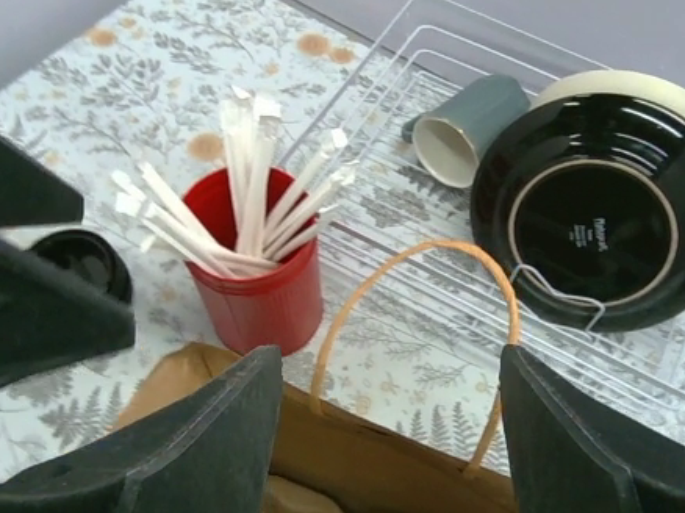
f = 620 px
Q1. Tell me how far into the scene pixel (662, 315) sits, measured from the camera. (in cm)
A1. The camera is 51.3 cm from pixel (662, 315).

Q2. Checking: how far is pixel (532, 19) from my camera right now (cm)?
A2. 64.6 cm from the camera.

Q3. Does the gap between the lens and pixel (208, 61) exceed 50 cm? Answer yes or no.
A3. yes

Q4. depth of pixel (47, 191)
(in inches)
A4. Approximately 9.7 in.

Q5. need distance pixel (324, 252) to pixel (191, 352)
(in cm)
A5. Roughly 33.9 cm.

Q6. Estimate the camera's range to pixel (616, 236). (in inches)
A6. It's roughly 19.1 in from the lens.

